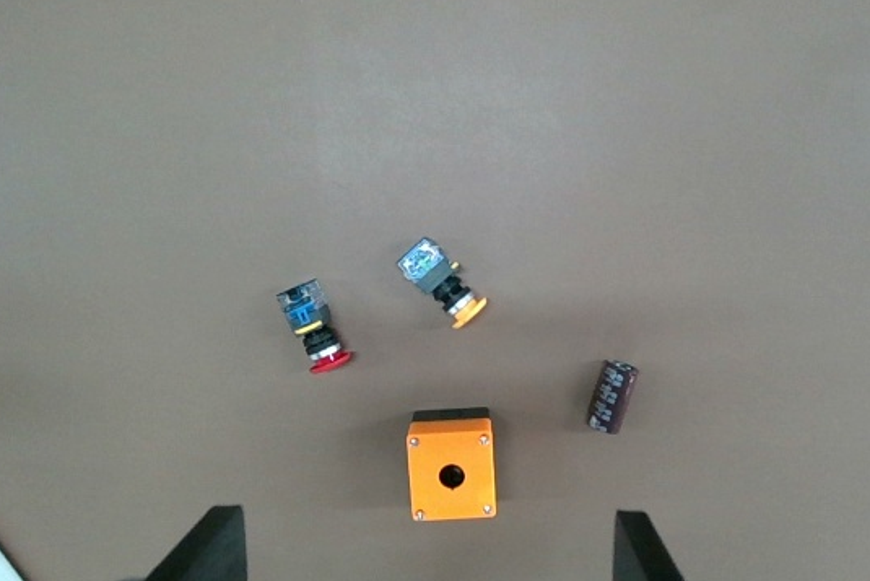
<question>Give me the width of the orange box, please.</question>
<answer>Approx. 7.1 centimetres</answer>
